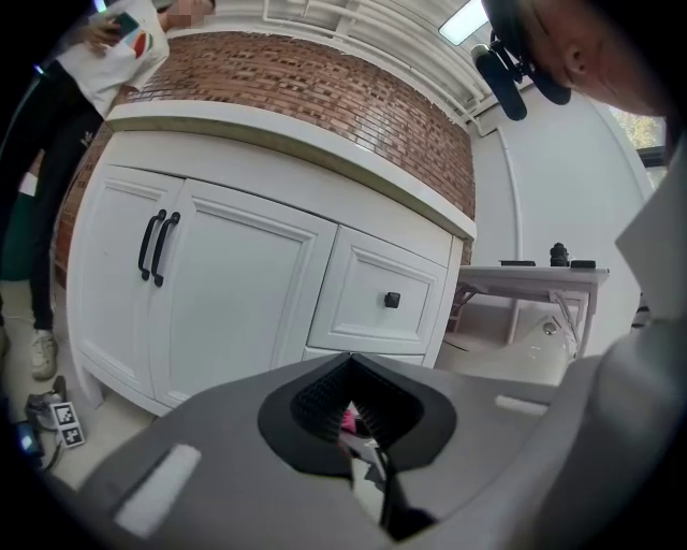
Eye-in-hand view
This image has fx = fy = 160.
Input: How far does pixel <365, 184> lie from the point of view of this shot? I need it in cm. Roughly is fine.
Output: I'd estimate 29 cm.
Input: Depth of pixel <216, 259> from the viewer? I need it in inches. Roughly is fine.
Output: It's roughly 8 in from the lens.
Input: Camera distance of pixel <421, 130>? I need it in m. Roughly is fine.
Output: 0.96 m from the camera.
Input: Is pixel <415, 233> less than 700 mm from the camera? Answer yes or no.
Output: Yes
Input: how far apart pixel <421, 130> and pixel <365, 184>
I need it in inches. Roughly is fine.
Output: Close to 51 in.
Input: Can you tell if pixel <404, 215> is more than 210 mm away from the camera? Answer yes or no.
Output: Yes
